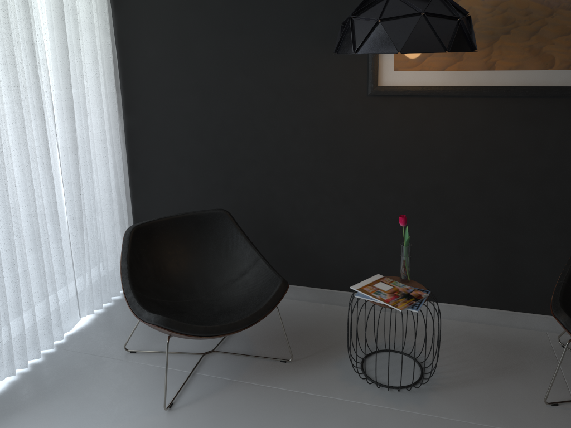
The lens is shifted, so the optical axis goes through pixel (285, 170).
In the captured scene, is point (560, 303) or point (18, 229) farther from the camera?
point (18, 229)

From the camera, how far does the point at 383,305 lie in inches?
89.3

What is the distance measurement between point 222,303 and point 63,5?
1.80 metres

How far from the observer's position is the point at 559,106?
2523 millimetres

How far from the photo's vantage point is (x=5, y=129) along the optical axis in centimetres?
236

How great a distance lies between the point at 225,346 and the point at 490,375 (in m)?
1.38

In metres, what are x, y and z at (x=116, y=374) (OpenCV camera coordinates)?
(-0.86, 1.04, 2.51)

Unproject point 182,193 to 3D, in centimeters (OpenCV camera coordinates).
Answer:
(-69, 16, 328)

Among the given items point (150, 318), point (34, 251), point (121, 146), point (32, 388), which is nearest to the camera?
point (150, 318)

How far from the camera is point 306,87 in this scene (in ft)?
9.43

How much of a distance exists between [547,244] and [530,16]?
122 cm

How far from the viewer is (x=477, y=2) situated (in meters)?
2.51

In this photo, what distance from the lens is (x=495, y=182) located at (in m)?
2.70

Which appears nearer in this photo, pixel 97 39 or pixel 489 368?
pixel 489 368

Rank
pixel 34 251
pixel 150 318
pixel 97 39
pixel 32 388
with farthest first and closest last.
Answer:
pixel 97 39 → pixel 34 251 → pixel 32 388 → pixel 150 318

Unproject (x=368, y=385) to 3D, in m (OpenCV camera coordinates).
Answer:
(0.40, 1.05, 2.39)

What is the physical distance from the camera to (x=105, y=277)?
3.16 metres

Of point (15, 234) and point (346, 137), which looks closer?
point (15, 234)

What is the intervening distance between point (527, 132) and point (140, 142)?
234cm

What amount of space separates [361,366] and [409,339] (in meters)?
0.40

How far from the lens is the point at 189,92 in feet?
10.1

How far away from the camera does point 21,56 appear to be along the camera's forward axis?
2.42 metres

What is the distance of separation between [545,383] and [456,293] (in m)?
0.66
